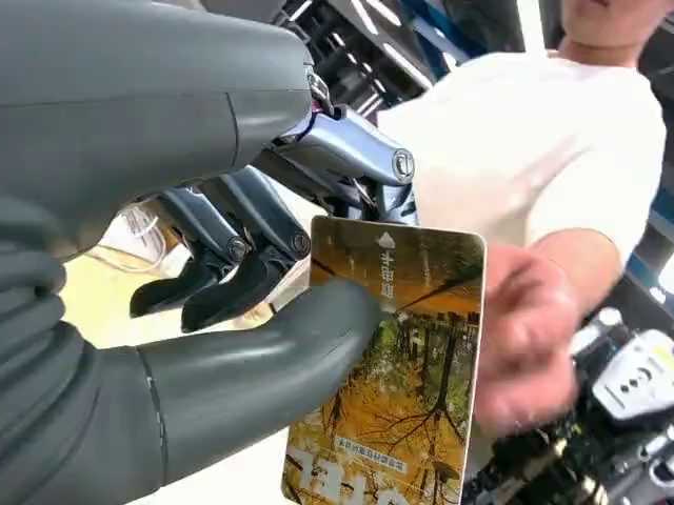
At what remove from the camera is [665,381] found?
171.3cm

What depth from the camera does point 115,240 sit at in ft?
1.824

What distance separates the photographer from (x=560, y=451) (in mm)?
1985

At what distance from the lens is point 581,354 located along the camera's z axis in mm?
2093

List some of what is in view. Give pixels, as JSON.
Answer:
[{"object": "card", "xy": [399, 368]}]
